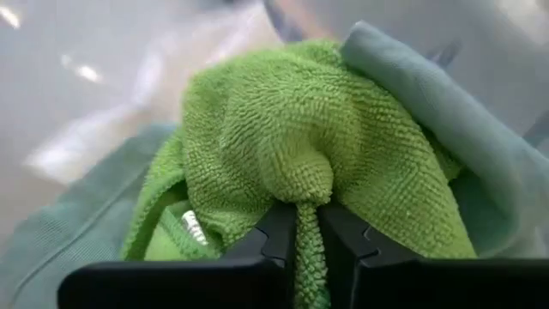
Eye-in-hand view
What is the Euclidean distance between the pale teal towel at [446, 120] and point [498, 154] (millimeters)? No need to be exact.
Approx. 20 mm
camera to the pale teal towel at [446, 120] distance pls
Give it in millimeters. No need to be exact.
Approx. 89 mm
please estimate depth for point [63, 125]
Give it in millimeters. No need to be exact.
Approx. 210 mm
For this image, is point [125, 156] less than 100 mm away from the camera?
No
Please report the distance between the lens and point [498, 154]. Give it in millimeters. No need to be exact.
Approx. 89 mm
